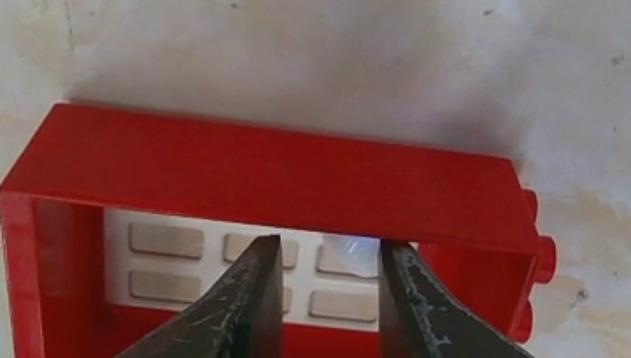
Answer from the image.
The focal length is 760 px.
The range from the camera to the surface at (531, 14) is 146 mm.
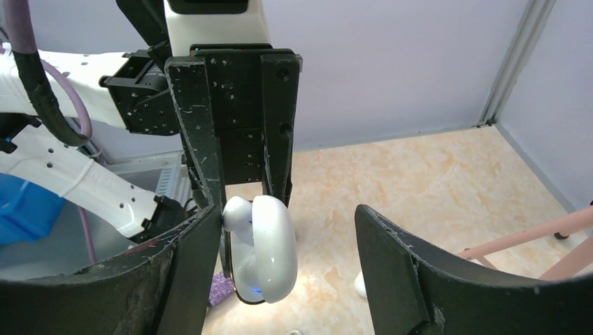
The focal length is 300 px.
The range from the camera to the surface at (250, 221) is 152 mm.
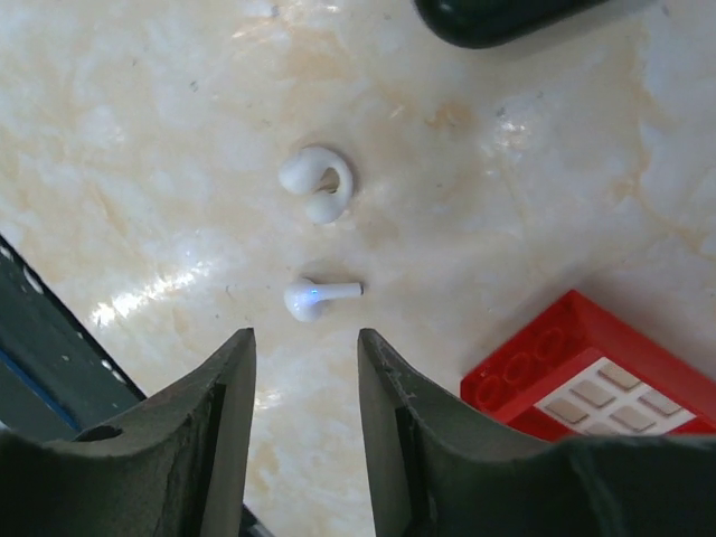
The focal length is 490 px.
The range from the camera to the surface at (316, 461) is 269 mm.
